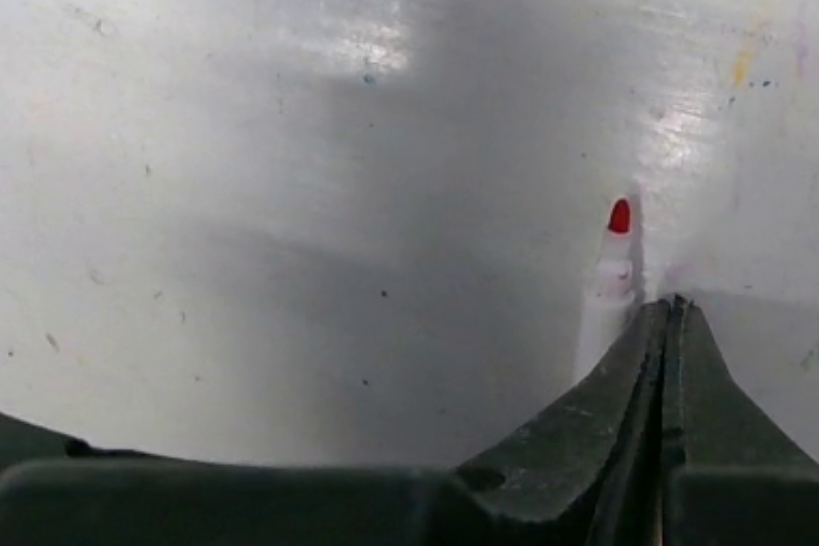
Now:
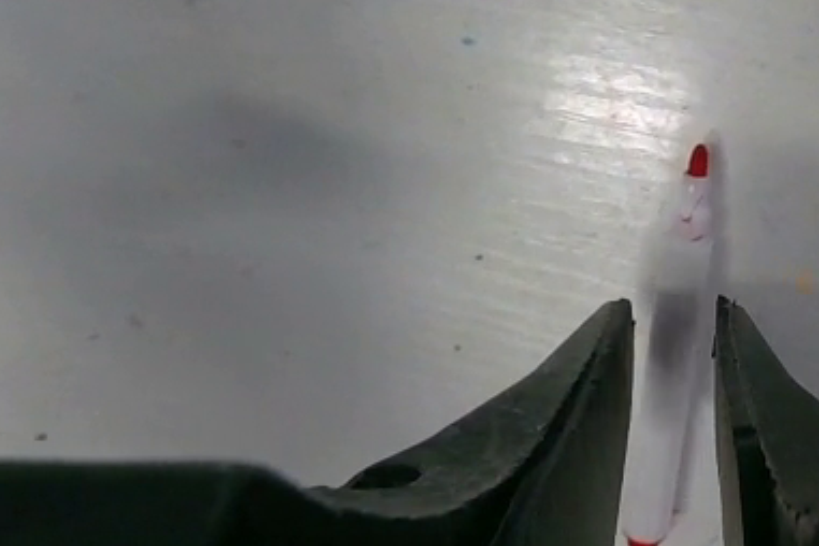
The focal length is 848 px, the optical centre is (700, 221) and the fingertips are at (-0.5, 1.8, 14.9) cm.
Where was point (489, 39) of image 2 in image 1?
[388, 78]
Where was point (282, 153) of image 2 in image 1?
[188, 182]
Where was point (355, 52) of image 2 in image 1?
[257, 85]
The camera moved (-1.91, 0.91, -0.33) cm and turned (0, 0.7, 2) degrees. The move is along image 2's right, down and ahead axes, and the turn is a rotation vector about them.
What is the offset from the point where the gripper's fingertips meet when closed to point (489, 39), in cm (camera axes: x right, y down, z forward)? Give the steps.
Same point in image 1: (388, 78)
Lens distortion: small
Corrected for the turn = (388, 78) rotated by (0, -0.7, -2) degrees = (371, 89)
Parallax in x = 371 - 489 = -118 px
Pixels from centre = 371 - 700 = -329 px
Depth = (focal length * move right - pixels from centre * move ahead) / parallax = (848 * (-1.91) - (-329) * (-0.33)) / (-118) = (-1619.68 - 108.57) / (-118) = -1728.25 / (-118) = 14.6 cm
Right of the camera = (x - centre x) * depth / focal length = (489 - 700) * 14.6 / 848 = -3.6 cm
Down from the camera = (y - centre y) * depth / focal length = (39 - 221) * 14.6 / 848 = -3.1 cm
Offset = (right, down, depth) - fingertips = (-3.6, -3.1, 14.6) - (-0.5, 1.8, 14.9) = (-3.1, -4.9, -0.3) cm
If I closed now, would that point be between the fingertips? no
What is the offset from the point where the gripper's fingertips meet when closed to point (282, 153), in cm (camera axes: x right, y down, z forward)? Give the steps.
Same point in image 1: (188, 182)
Lens distortion: small
Corrected for the turn = (188, 182) rotated by (0, -0.7, -2) degrees = (173, 200)
Parallax in x = 173 - 282 = -109 px
Pixels from centre = 173 - 700 = -527 px
Depth = (focal length * move right - pixels from centre * move ahead) / parallax = (848 * (-1.91) - (-527) * (-0.33)) / (-109) = (-1619.68 - 173.91) / (-109) = -1793.59 / (-109) = 16.5 cm
Right of the camera = (x - centre x) * depth / focal length = (282 - 700) * 16.5 / 848 = -8.1 cm
Down from the camera = (y - centre y) * depth / focal length = (153 - 221) * 16.5 / 848 = -1.3 cm
Offset = (right, down, depth) - fingertips = (-8.1, -1.3, 16.5) - (-0.5, 1.8, 14.9) = (-7.6, -3.1, 1.6) cm
If I closed now, would that point be between the fingertips? no
